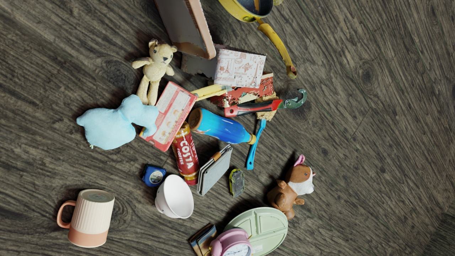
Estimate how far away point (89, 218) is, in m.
0.700
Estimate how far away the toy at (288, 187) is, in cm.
110.3
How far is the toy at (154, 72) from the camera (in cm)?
73.4
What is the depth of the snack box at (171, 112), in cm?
77.2
